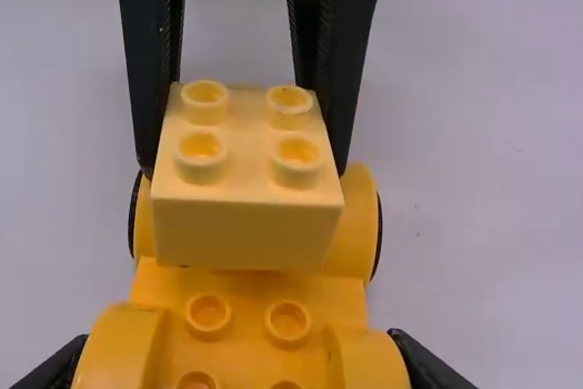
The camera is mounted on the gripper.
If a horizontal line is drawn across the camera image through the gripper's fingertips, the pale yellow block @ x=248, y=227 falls above it.
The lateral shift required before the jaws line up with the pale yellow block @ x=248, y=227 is 0.002 m right.
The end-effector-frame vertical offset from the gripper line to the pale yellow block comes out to 0.033 m up.
